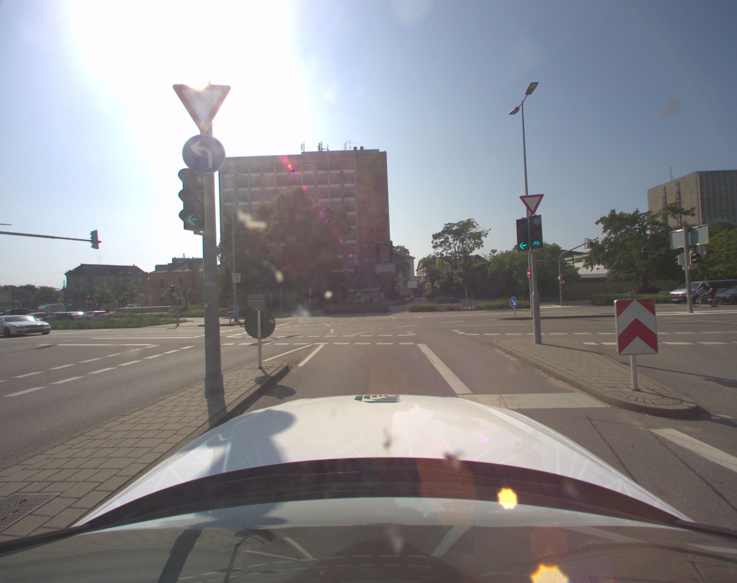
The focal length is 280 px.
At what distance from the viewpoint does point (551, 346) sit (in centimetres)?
656

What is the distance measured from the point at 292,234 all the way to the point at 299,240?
859 centimetres

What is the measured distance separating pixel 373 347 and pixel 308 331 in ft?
20.7

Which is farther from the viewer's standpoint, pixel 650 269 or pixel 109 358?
pixel 650 269

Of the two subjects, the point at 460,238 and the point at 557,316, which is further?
the point at 460,238

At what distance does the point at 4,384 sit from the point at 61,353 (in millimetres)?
4988

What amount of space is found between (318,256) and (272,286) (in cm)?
871

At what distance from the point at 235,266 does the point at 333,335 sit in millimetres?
38677

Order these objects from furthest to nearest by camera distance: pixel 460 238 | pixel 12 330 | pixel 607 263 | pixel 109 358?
pixel 460 238 → pixel 607 263 → pixel 12 330 → pixel 109 358

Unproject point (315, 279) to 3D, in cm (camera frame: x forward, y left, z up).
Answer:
(4293, 900, 165)

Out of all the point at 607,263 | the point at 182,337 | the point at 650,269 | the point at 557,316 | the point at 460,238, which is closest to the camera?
the point at 182,337

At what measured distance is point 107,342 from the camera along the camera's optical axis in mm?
12279

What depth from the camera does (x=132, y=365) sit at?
23.0 ft

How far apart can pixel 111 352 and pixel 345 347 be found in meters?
8.18

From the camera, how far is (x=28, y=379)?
616 centimetres

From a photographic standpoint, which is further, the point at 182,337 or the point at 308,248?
the point at 308,248

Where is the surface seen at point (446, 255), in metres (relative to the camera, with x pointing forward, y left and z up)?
(61.76, -16.34, 7.63)

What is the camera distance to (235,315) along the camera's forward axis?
71.3 feet

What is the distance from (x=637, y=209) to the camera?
3430 cm

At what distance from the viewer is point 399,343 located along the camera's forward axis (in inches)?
331

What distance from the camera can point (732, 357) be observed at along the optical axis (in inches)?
219

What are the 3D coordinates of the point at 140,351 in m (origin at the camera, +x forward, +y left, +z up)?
(9.21, 7.79, -2.03)

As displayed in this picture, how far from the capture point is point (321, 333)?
39.5 ft
